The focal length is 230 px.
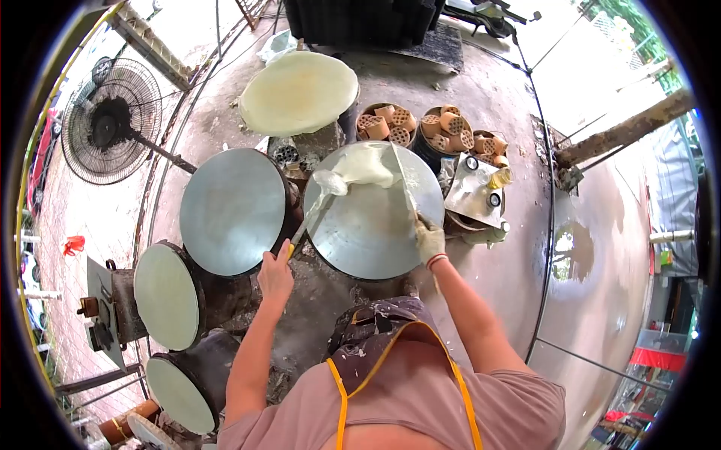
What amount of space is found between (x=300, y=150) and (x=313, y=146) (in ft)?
0.20

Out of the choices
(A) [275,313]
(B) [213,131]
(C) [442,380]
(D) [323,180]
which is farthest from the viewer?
(B) [213,131]

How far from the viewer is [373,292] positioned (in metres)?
1.40

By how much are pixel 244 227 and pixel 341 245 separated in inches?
11.28

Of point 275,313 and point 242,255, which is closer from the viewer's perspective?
point 275,313

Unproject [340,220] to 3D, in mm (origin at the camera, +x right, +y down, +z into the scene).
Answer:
(-58, -22, 612)

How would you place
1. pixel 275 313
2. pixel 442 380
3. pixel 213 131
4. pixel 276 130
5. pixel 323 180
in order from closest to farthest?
1. pixel 442 380
2. pixel 275 313
3. pixel 323 180
4. pixel 276 130
5. pixel 213 131

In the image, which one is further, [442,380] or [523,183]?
[523,183]

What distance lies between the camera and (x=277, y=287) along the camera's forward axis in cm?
45.0

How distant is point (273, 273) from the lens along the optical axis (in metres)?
0.46

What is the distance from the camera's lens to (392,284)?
142.8cm

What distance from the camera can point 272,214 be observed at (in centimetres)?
60.9

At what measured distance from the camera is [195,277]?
0.59 meters

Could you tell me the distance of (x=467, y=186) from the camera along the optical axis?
977 mm

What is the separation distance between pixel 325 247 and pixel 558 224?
2.21 m

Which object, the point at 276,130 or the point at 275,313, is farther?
the point at 276,130

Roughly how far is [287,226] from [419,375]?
2.034 ft

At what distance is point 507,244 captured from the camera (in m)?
1.48

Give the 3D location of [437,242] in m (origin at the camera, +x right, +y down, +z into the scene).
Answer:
(0.177, 0.034, 0.526)

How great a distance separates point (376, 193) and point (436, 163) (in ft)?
2.27

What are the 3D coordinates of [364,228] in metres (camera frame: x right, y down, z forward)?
(0.005, -0.002, 0.611)

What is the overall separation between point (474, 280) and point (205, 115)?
8.691ft

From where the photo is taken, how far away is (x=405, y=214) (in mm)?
625
